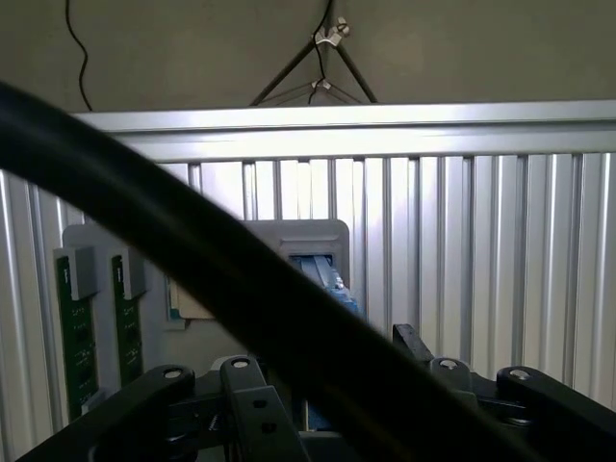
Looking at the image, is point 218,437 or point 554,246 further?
point 554,246

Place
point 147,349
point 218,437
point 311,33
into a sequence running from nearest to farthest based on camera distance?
point 218,437
point 147,349
point 311,33

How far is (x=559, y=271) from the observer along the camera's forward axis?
284 millimetres

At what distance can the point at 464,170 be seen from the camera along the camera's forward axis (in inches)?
11.03

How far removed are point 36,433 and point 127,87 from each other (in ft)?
3.406

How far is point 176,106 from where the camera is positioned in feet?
3.597

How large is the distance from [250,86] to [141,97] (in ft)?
1.054

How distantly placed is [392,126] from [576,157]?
141 mm

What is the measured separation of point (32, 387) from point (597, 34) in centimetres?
152.5

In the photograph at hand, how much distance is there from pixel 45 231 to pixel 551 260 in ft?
1.249

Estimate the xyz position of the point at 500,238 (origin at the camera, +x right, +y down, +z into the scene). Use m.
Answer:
(0.145, 0.002, 0.282)

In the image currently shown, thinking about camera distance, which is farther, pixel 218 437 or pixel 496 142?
pixel 496 142

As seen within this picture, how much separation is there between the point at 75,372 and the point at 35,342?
0.058 m

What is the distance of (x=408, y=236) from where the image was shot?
28.1cm

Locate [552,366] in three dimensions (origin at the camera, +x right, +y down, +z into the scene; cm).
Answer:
(19.0, 10.2, 29.0)

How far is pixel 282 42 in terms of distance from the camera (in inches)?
42.72

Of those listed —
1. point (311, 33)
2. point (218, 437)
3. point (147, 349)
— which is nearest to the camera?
point (218, 437)

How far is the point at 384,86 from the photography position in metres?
1.107

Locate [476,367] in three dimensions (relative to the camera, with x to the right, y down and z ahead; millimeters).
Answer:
(131, 102, 290)

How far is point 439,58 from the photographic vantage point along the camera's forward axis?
110.8 centimetres

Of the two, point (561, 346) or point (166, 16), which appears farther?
point (166, 16)

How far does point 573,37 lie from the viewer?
1111mm

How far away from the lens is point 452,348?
288mm
